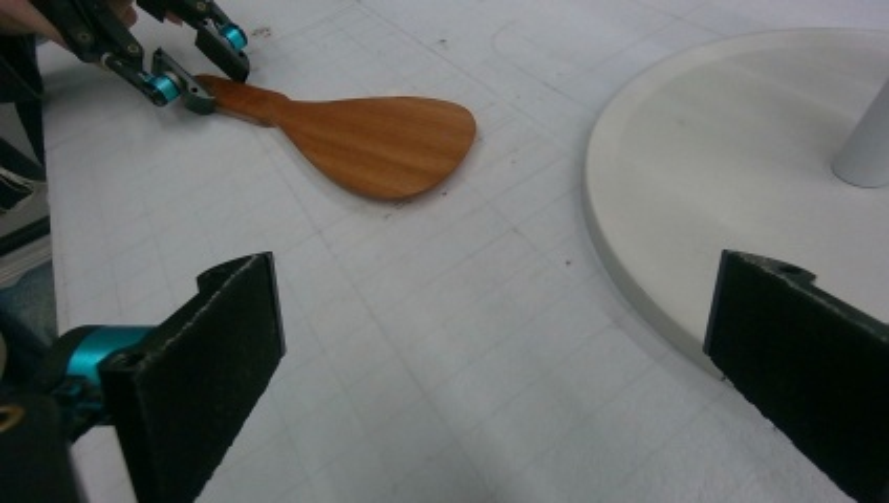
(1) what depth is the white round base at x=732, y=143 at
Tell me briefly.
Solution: 195mm or so.
